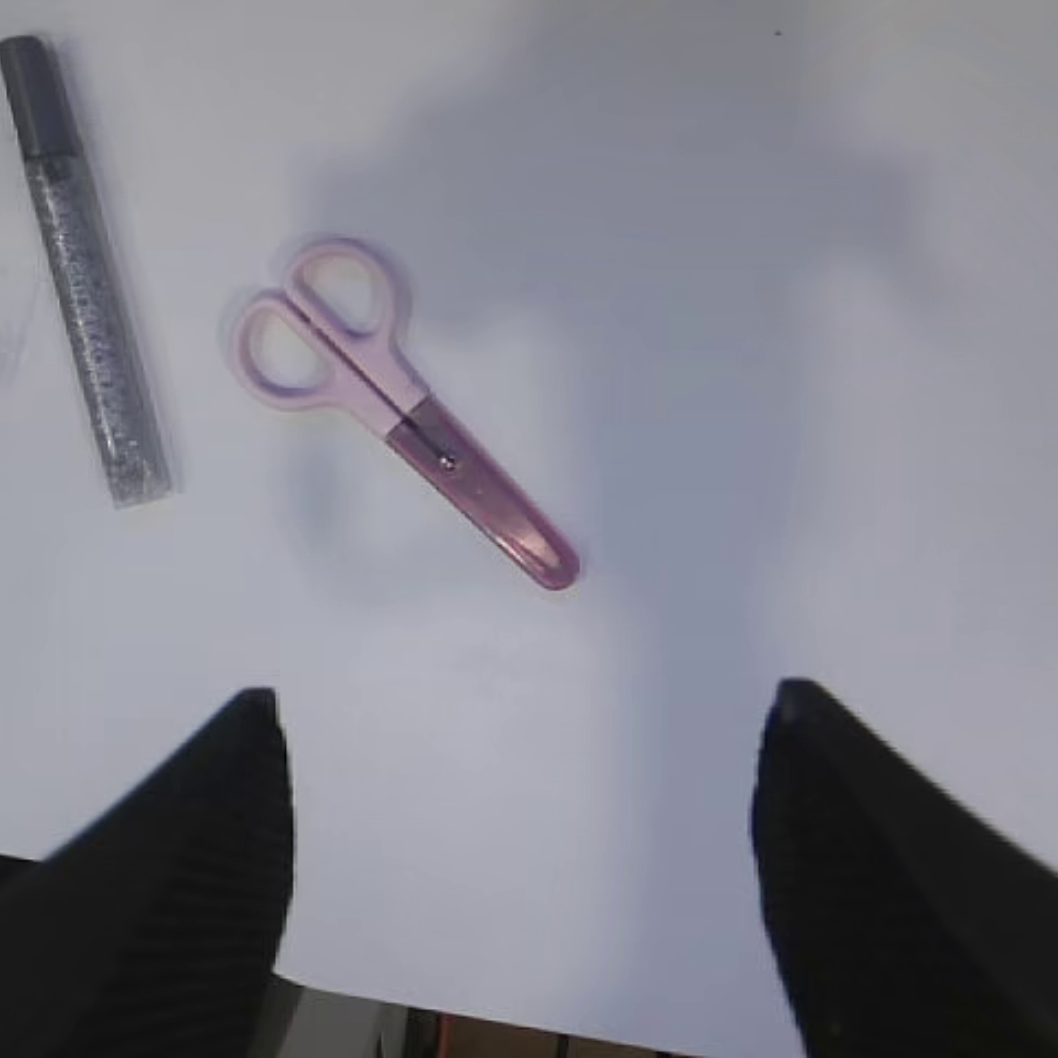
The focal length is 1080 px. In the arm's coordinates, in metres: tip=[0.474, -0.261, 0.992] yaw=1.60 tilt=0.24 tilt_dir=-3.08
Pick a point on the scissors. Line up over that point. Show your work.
Scissors: at (366, 380)
Spot straight below the gripper: (513, 447)
Error right in the picture ≈ -0.041 m
Error up in the picture ≈ 0.020 m
Picture right, in the arm's axes = (cos(yaw), sin(yaw)) = (cos(1.60), sin(1.60)) = (-0.029, 1.000)
Picture up, in the arm's axes = (-sin(yaw), cos(yaw)) = (-1.000, -0.029)
Move = error right * picture right + error up * picture up = -0.041 * (-0.029, 1.000) + 0.020 * (-1.000, -0.029) = (-0.019, -0.042) m
New position = tip + move = (0.474, -0.261) + (-0.019, -0.042) = (0.455, -0.303) m
Distance to move = sqrt((-0.019)^2 + (-0.042)^2) = 0.046 m
Lined up to begin with (within 0.02 m)? 0.046 >= 0.02, so no
